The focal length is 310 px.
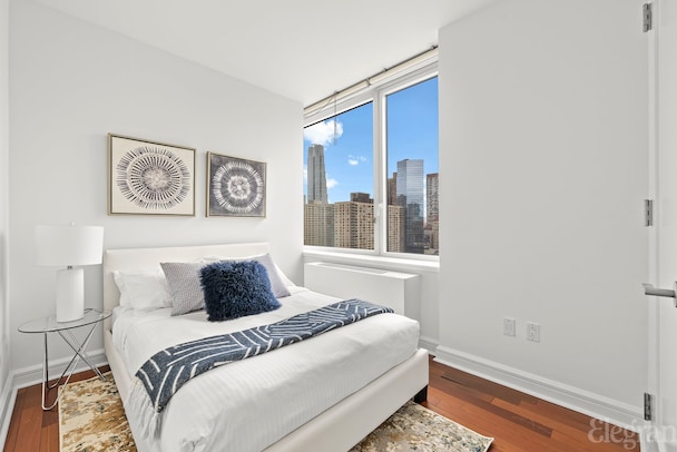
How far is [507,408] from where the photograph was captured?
6.24 feet

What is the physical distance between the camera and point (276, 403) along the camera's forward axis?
1225mm

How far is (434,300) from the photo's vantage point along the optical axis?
107 inches

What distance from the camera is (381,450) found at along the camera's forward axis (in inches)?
60.9

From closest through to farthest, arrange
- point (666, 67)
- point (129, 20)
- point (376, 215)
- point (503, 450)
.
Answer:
point (666, 67), point (503, 450), point (129, 20), point (376, 215)

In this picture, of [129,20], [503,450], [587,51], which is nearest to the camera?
[503,450]

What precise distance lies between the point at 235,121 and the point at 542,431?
3.55 m

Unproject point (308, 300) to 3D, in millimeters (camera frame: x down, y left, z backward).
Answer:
(580, 228, -2418)

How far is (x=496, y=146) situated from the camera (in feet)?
7.36

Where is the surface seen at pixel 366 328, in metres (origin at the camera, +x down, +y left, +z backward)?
(0.60, -0.17, -1.79)

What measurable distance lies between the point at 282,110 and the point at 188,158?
132cm

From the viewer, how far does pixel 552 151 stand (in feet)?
6.51

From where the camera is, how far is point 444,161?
2547 mm

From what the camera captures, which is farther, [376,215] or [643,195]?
[376,215]

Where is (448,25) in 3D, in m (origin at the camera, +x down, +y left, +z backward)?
(-1.62, -0.89, -2.47)

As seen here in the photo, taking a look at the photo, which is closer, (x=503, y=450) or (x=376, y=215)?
(x=503, y=450)

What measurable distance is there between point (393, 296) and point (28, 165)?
9.57 ft

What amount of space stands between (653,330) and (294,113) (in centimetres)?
370

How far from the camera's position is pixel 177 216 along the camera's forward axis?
2.90 metres

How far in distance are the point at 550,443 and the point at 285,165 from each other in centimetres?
337

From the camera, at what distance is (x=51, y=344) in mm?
2314

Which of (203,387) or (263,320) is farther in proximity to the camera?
(263,320)

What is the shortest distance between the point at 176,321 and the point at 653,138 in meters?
2.75
